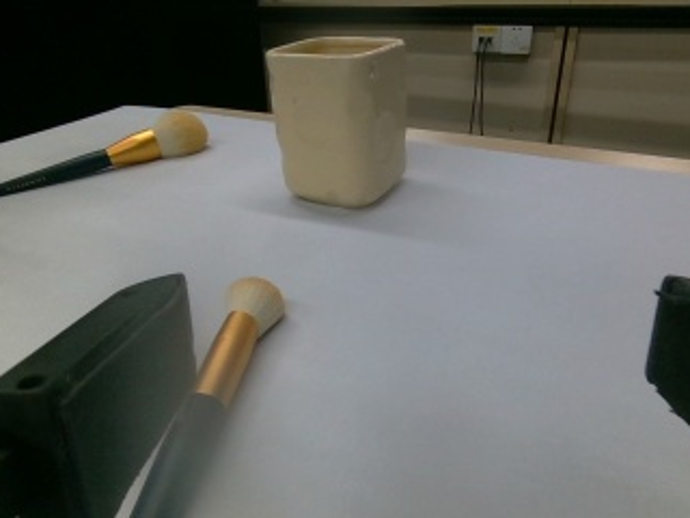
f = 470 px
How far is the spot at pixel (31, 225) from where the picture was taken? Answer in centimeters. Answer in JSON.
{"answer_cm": 36.9}
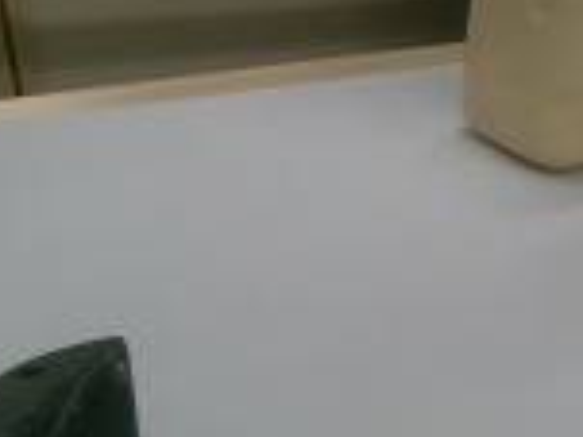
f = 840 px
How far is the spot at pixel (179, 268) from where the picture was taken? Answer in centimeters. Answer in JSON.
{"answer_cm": 31.6}
